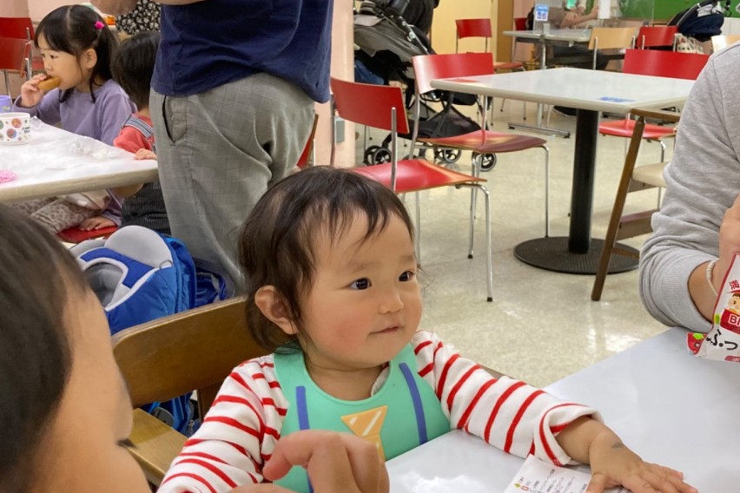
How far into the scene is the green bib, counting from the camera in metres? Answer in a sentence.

It's roughly 1.61 meters from the lens.

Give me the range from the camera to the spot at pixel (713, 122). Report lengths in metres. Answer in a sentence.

It's 1.82 meters away.

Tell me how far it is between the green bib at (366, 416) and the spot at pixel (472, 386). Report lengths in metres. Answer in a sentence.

They're about 0.13 meters apart.

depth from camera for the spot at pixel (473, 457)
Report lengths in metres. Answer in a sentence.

I'd say 1.48 meters.

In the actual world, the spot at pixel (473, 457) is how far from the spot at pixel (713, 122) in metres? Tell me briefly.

Somewhere around 0.62 meters.

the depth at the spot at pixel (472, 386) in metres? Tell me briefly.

Roughly 1.59 meters from the viewpoint.

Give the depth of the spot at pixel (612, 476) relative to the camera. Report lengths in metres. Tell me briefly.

1.39 meters from the camera.

